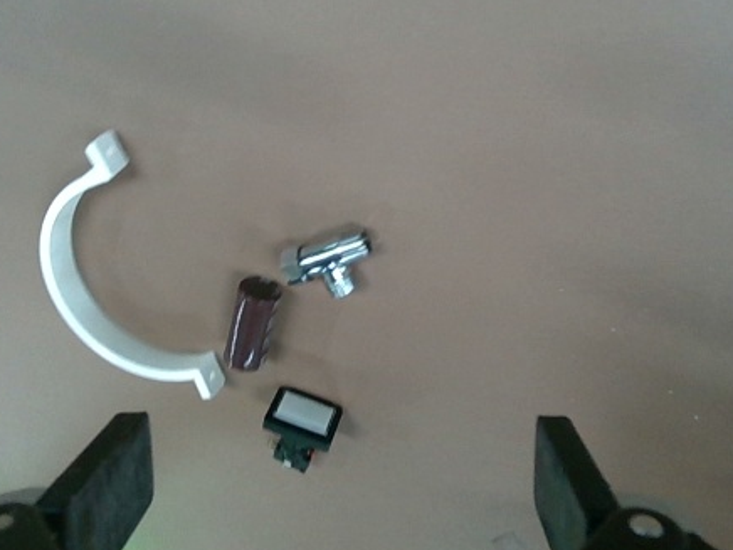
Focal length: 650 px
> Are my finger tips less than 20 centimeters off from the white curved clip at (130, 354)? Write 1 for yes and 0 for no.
0
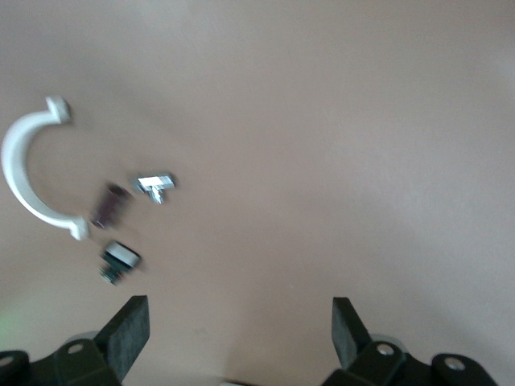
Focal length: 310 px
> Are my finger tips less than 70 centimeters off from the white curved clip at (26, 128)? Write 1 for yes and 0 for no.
1
